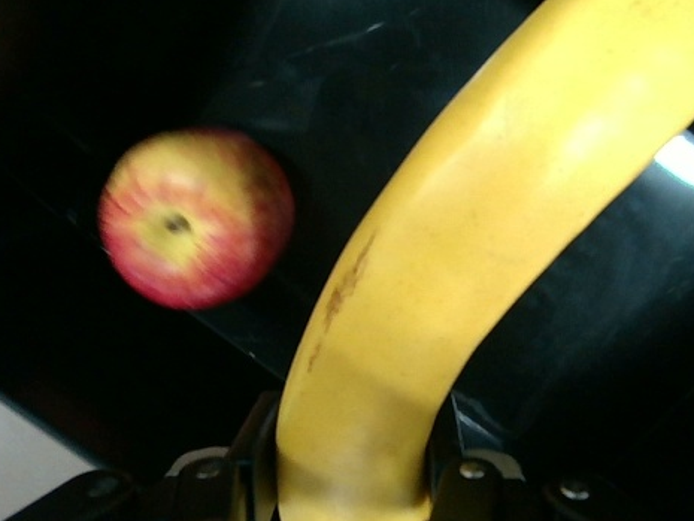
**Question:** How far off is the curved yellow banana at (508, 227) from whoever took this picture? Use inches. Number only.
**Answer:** 4.2

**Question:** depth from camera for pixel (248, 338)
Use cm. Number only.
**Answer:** 30.6

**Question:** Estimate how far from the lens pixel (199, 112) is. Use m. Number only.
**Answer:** 0.275

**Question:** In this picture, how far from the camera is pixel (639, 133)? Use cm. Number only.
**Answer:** 9.8

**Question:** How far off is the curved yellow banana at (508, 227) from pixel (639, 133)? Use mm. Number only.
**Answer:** 28

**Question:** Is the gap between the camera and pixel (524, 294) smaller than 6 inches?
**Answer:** no

